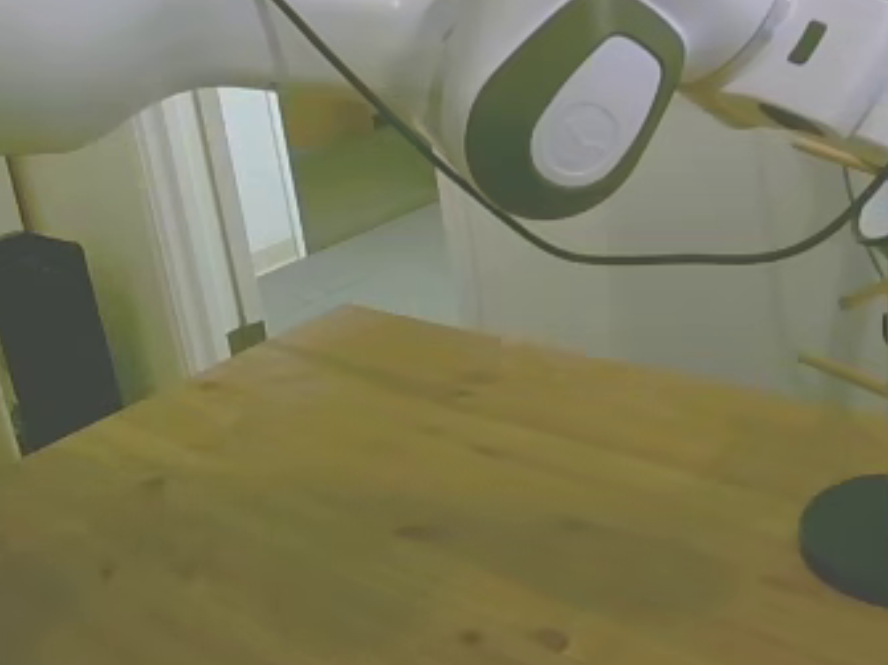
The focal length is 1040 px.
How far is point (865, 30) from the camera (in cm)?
45.2
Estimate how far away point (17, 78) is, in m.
0.367
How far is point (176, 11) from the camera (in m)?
0.434
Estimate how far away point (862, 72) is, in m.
0.448
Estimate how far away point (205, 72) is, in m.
0.490
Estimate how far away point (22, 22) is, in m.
0.361
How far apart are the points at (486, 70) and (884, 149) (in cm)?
17.8
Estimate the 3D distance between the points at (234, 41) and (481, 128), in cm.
13.7
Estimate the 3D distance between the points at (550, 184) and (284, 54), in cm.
15.6
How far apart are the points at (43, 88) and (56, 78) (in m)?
0.006
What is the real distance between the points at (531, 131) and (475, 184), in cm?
4.0
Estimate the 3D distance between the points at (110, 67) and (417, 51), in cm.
17.0
